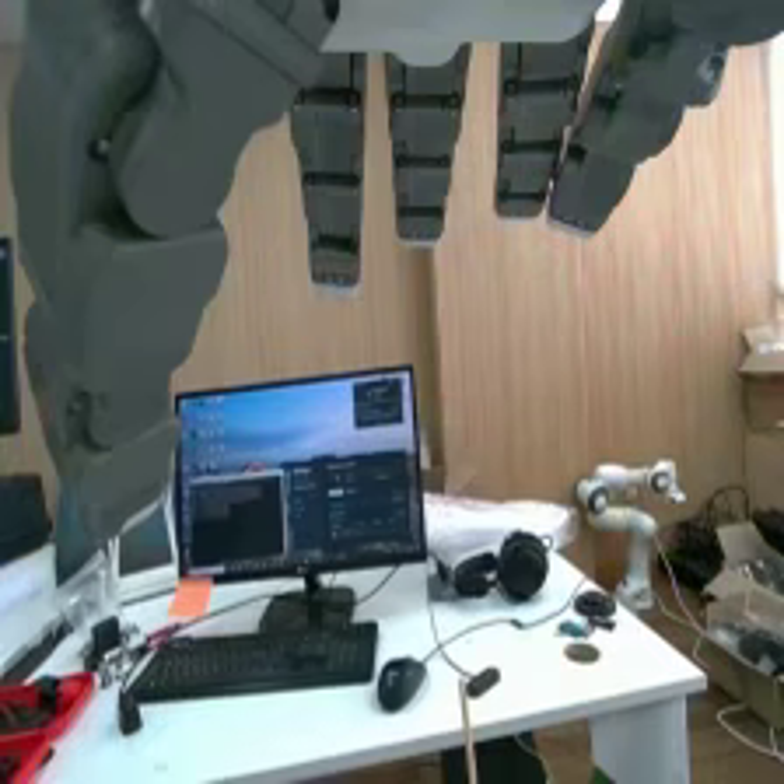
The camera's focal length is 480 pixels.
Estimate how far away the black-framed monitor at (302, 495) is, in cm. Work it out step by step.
Actual size ≈ 53.9 cm
Edge pixels: (178, 503), (419, 488)
Apparent size = √((419 − 178)² + (503 − 488)²) = 241 px
Depth = focal length × actual size ÷ apparent size = 480 × 53.9 ÷ 241 = 107.4 cm
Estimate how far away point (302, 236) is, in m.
2.62
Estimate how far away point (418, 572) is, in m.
1.23
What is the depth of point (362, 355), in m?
2.68
